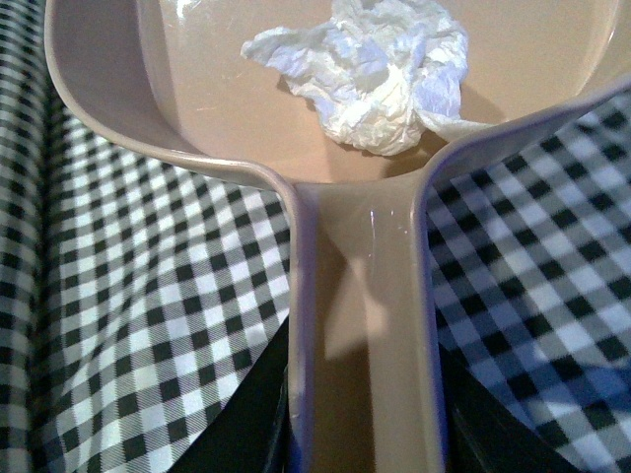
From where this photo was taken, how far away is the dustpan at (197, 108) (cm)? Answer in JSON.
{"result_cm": 17.5}

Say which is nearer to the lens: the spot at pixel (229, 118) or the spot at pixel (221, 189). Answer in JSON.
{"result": "spot at pixel (229, 118)"}

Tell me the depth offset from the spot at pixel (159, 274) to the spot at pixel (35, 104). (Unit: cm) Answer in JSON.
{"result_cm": 10.0}

